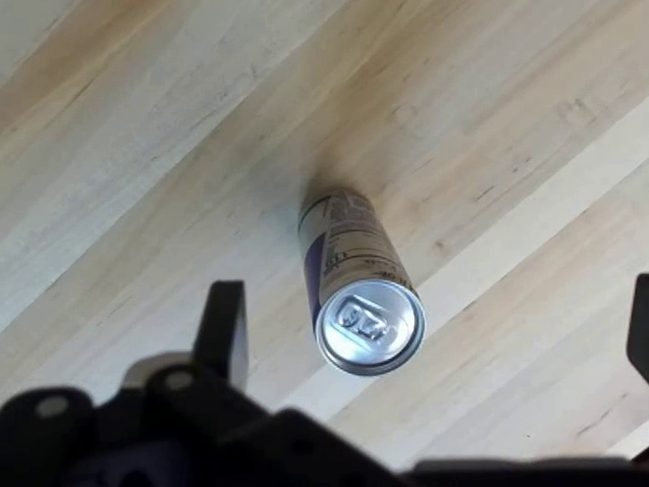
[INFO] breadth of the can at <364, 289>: 4.7 centimetres
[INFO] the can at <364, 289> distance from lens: 32.6 centimetres
